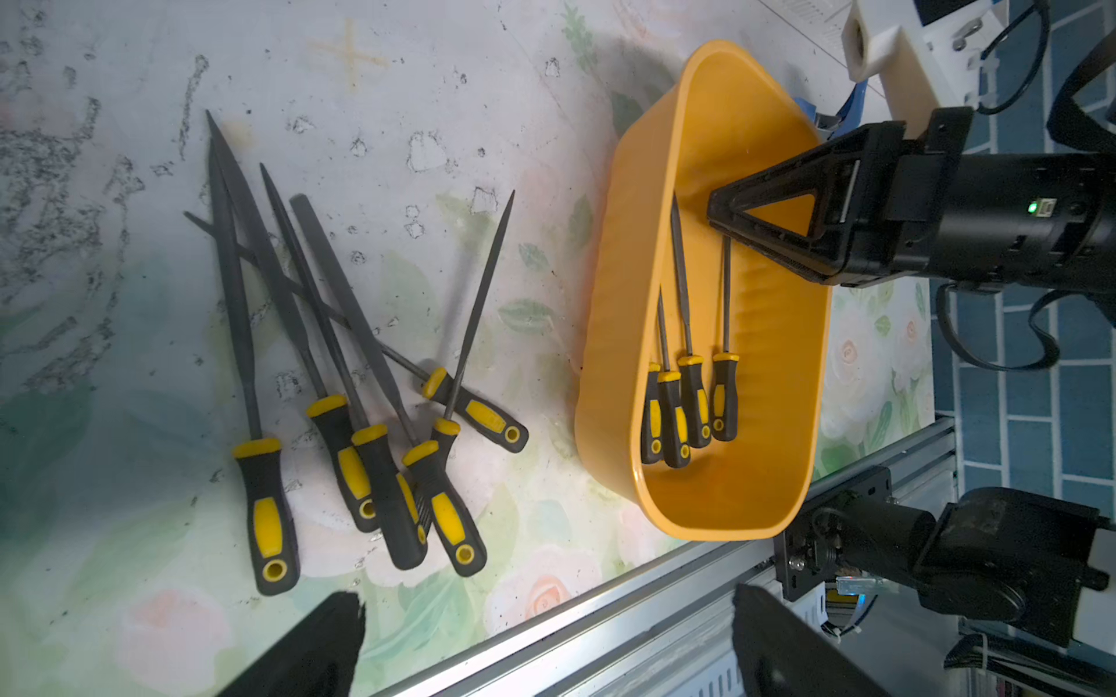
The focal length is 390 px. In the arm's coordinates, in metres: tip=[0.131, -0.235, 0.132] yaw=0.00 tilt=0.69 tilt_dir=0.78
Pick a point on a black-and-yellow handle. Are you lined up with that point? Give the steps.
Black-and-yellow handle: at (273, 543)
Where the gripper would land if it went straight down: (443, 482)
Gap right in the image ≈ -0.065 m
Gap up in the image ≈ -0.018 m
Image right, in the arm's axes = (cos(yaw), sin(yaw)) = (cos(0.00), sin(0.00)) = (1.000, 0.000)
Image up, in the arm's axes = (-sin(yaw), cos(yaw)) = (0.000, 1.000)
Move = gap right × image right + gap up × image up = -0.065 × (1.000, 0.000) + (-0.018) × (0.000, 1.000) = (-0.065, -0.018) m
Target = tip + move = (0.131, -0.235) + (-0.065, -0.018) = (0.066, -0.253) m
Distance to move = √((-0.065)² + (-0.018)²) = 0.067 m
Lined up (within 0.02 m)? 0.067 ≥ 0.02, so no
